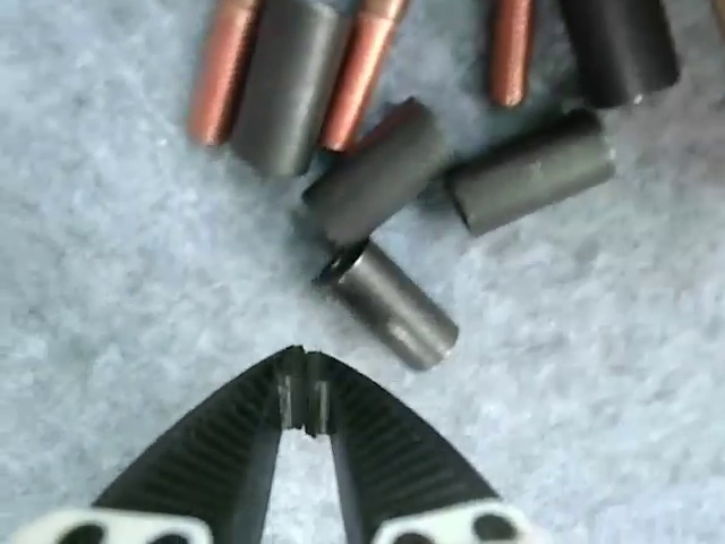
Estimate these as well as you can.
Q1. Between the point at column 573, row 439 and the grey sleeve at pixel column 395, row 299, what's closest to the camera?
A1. The grey sleeve at pixel column 395, row 299.

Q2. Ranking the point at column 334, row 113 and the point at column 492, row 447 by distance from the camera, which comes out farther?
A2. The point at column 492, row 447.

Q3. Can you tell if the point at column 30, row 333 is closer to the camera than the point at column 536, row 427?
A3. Yes.

